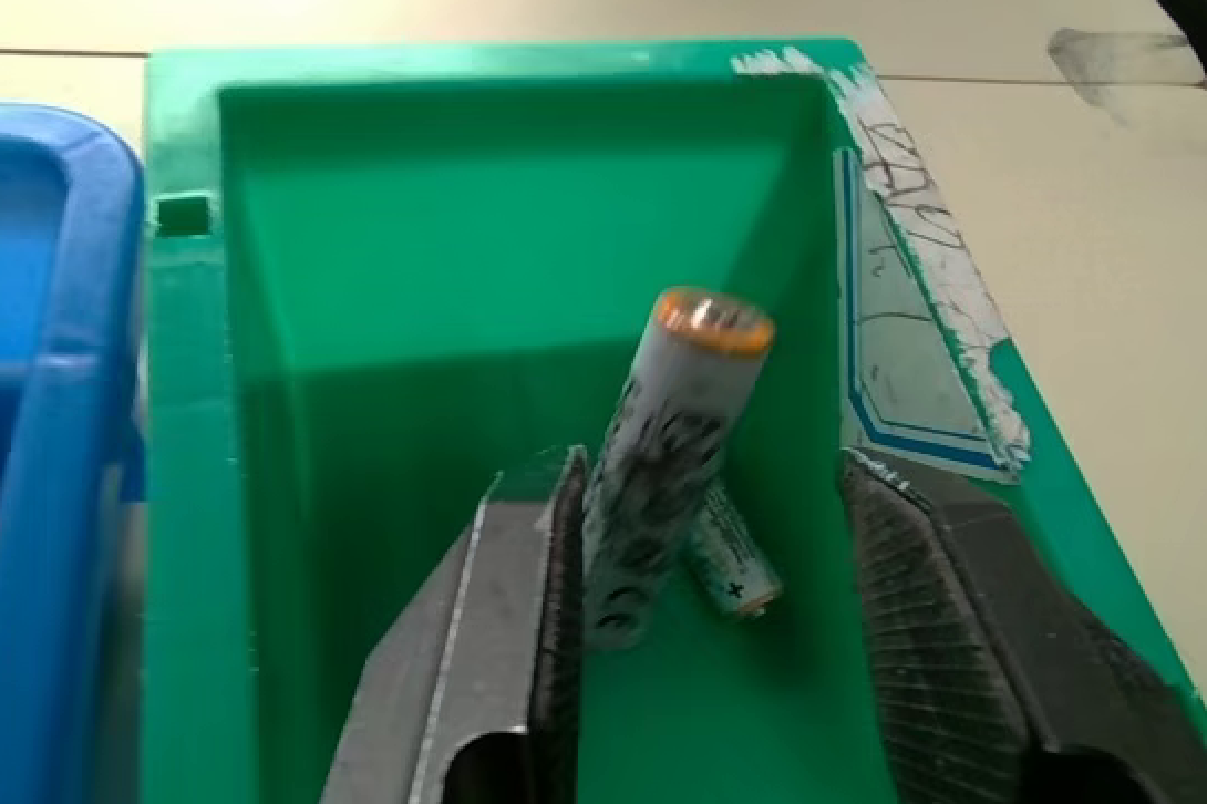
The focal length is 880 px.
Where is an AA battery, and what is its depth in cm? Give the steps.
Pixel: (727, 565)
Edges: (692, 572), (752, 538)
Apparent size = sqrt((752 - 692)^2 + (572 - 538)^2) = 69 px
Actual size ≈ 1.5 cm
Distance from the camera = focal length * actual size / apparent size = 880 * 1.5 / 69 = 19.1 cm
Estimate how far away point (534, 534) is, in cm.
7.4
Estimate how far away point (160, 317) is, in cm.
12.2
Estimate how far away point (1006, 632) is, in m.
0.063
